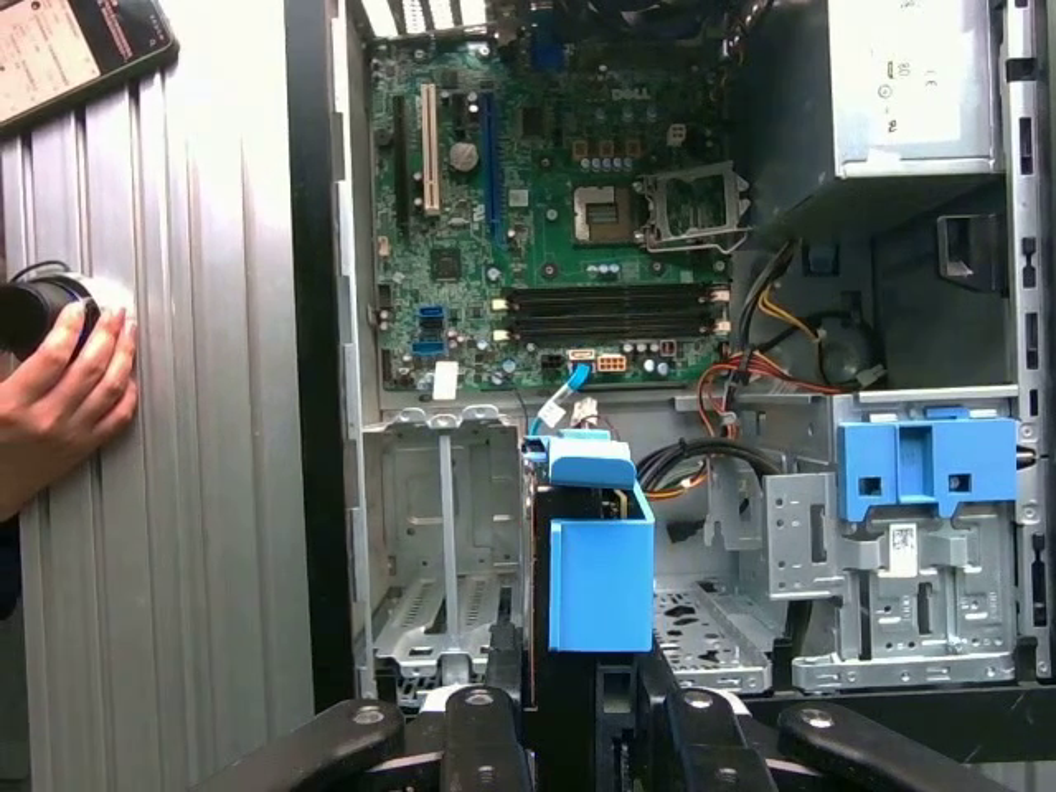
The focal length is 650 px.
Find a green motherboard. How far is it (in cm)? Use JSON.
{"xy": [545, 193], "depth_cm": 45.1}
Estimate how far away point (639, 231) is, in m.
0.45
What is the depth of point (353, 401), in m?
0.30
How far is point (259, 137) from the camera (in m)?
0.47
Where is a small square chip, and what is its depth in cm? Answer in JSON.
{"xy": [446, 263], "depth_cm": 44.9}
